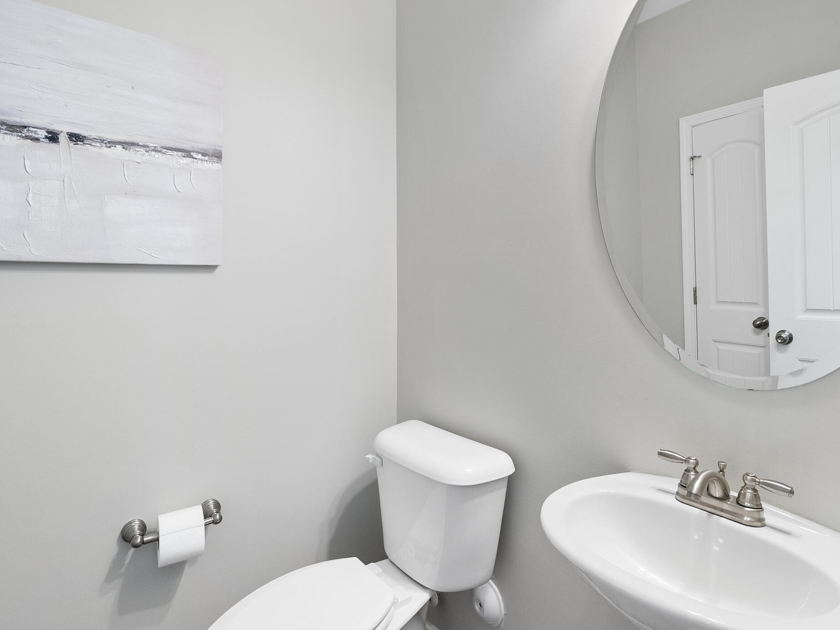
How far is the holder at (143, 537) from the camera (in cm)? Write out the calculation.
Edges: (121, 538), (220, 507)
Actual size ≈ 27.8 cm
Size in pixels = √((220 - 121)² + (538 - 507)²) = 104 px
Focal length ≈ 450 px
Depth = focal length × actual size / size in pixels = 450 × 27.8 / 104 = 120.3 cm
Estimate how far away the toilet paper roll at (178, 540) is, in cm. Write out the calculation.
Edges: (201, 506), (159, 567)
Actual size ≈ 19.3 cm
Size in pixels = √((201 - 159)² + (567 - 506)²) = 74 px
Depth = focal length × actual size / size in pixels = 450 × 19.3 / 74 = 117.4 cm
